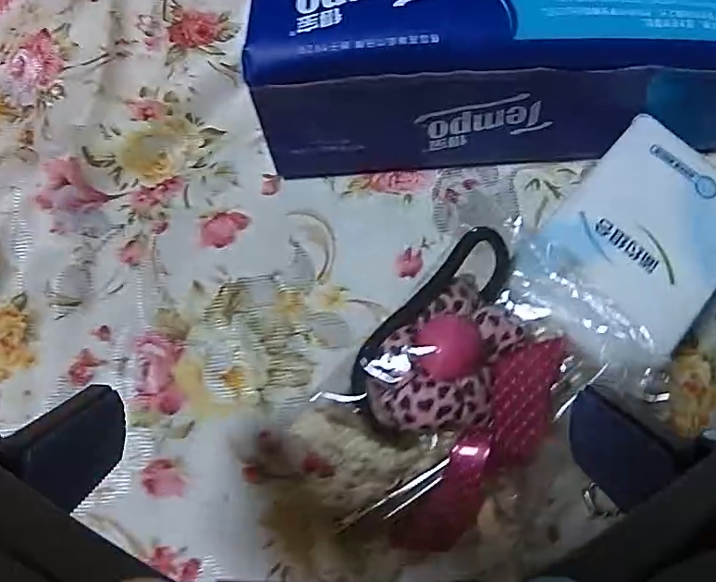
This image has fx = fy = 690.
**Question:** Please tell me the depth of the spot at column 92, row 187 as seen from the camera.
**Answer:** around 8.7 inches

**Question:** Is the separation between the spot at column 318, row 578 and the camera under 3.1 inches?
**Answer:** no

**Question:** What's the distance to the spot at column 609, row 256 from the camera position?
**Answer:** around 6.8 inches

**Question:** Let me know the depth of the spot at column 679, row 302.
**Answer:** around 6.6 inches

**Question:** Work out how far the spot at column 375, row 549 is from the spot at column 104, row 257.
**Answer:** around 4.8 inches

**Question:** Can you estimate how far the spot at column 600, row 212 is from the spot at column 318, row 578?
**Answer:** around 4.9 inches

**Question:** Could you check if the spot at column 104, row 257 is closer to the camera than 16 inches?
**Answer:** yes

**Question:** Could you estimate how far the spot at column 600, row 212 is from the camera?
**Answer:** around 7.0 inches

